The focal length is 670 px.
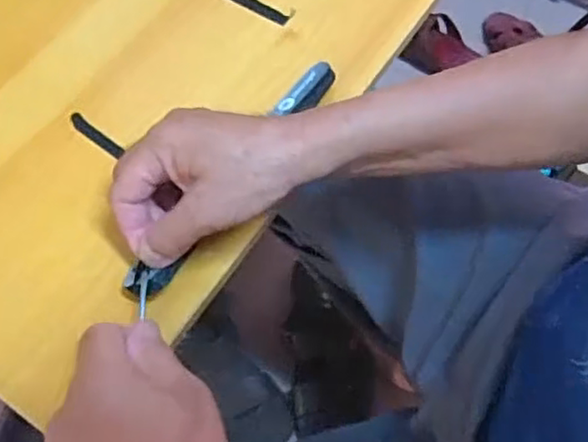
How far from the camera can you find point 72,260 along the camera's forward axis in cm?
44.5

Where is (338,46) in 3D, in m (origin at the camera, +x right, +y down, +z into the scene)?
(0.034, -0.132, 0.498)

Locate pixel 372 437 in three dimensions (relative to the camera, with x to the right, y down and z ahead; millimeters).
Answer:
(62, 166, 534)

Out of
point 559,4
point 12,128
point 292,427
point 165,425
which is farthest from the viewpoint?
point 559,4

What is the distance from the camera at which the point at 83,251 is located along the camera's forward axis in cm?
44.6

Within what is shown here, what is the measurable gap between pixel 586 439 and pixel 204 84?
0.333 m

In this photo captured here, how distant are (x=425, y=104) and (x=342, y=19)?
162 millimetres

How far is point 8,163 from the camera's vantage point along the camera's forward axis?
0.472 metres

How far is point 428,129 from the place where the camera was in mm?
380

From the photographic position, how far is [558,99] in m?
0.375

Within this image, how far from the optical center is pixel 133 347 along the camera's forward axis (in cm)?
37.0

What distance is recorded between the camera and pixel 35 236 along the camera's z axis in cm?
45.3

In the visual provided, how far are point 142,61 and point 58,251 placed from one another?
147 mm

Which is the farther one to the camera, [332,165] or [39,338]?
[39,338]

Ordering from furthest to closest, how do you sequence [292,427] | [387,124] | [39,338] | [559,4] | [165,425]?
[559,4]
[292,427]
[39,338]
[387,124]
[165,425]

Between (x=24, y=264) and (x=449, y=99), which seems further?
(x=24, y=264)

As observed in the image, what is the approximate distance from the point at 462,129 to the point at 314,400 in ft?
1.823

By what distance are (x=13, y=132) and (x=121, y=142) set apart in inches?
2.91

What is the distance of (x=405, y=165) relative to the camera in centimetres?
39.7

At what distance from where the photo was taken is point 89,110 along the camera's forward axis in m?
0.483

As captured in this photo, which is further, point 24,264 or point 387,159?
point 24,264

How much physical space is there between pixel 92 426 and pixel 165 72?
25.6cm

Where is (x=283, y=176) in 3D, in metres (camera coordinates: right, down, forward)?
(-0.005, -0.025, 0.372)
